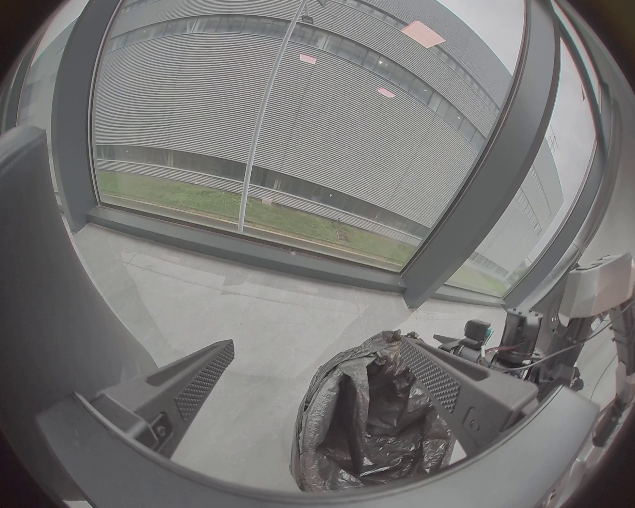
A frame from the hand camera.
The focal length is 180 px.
Measured from the camera, the spot at pixel 311,164 is 0.48 metres away.
Relative to the camera, the spot at pixel 291,409 sits at a depth of 0.31 metres.
The depth of the spot at pixel 391,312 exceeds that of the spot at pixel 272,287 by 0.10 metres.
The estimated depth of the spot at pixel 390,299 from the camera is 0.70 metres.
The depth of the spot at pixel 384,318 is 0.61 metres.
